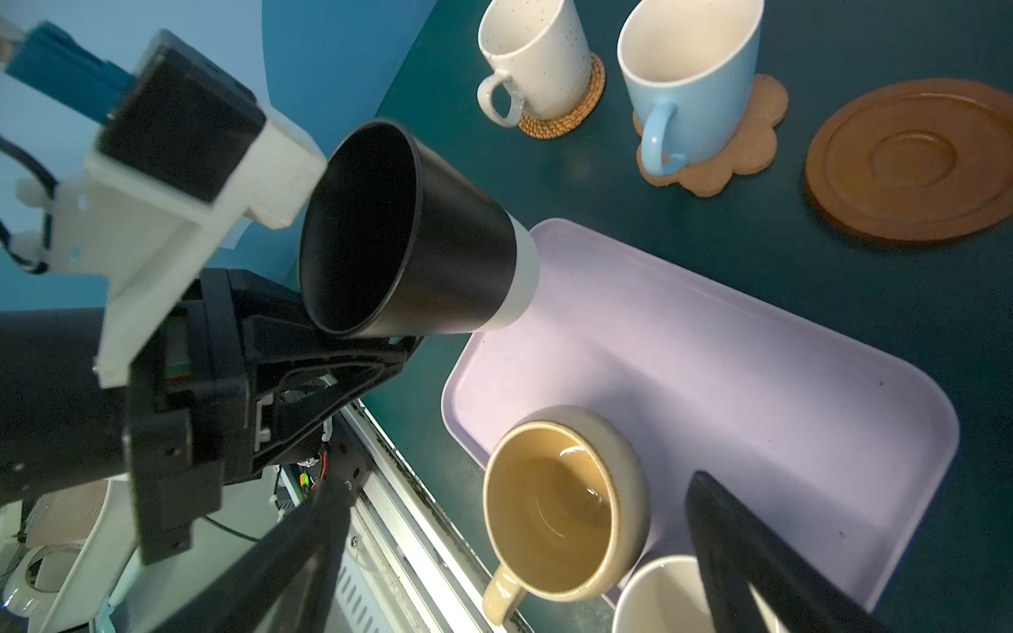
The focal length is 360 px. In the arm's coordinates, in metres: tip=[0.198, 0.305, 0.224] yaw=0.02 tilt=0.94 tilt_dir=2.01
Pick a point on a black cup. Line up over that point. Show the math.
Black cup: pixel (439, 246)
Spot straight below the gripper: (617, 463)
Offset right in the image ≈ -0.030 m
Offset up in the image ≈ 0.079 m
Image right, in the arm's axes = (cos(yaw), sin(yaw)) = (cos(0.02), sin(0.02)) = (1.000, 0.020)
Image up, in the arm's axes = (-sin(yaw), cos(yaw)) = (-0.020, 1.000)
Move = offset right · image right + offset up · image up = -0.030 · (1.000, 0.020) + 0.079 · (-0.020, 1.000) = (-0.032, 0.078) m
New position = tip + move = (0.198, 0.305) + (-0.032, 0.078) = (0.166, 0.383) m
Distance to move = √((-0.032)² + 0.078²) = 0.084 m
Lined up before the move (within 0.02 m)? 0.084 ≥ 0.02, so no
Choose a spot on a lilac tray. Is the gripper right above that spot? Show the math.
Lilac tray: pixel (768, 383)
Spot straight below the gripper: (617, 463)
Offset right in the image ≈ 0.089 m
Offset up in the image ≈ 0.044 m
Image right, in the arm's axes = (cos(yaw), sin(yaw)) = (cos(0.02), sin(0.02)) = (1.000, 0.020)
Image up, in the arm's axes = (-sin(yaw), cos(yaw)) = (-0.020, 1.000)
Move = offset right · image right + offset up · image up = 0.089 · (1.000, 0.020) + 0.044 · (-0.020, 1.000) = (0.088, 0.046) m
New position = tip + move = (0.198, 0.305) + (0.088, 0.046) = (0.286, 0.351) m
Distance to move = √(0.088² + 0.046²) = 0.099 m
Lined up (within 0.02 m)? 0.099 ≥ 0.02, so no
